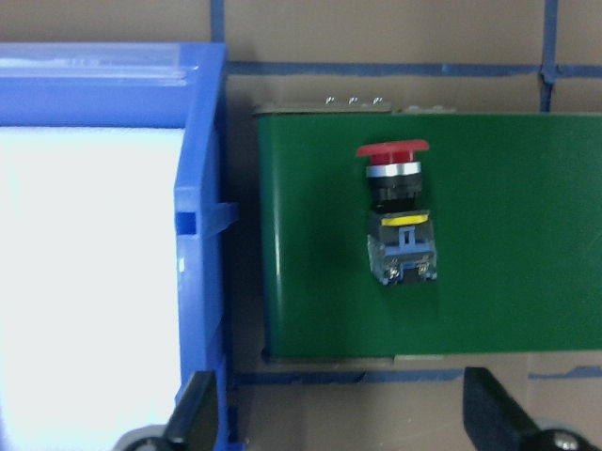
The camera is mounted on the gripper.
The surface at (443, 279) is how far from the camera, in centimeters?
~28.2 centimeters
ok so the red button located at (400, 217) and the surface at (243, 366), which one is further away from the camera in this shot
the surface at (243, 366)
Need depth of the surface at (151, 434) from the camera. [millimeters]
~112 millimeters
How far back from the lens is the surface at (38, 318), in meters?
~0.315 meters
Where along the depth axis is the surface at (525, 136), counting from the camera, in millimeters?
~275 millimeters
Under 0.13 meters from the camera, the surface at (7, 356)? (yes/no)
no
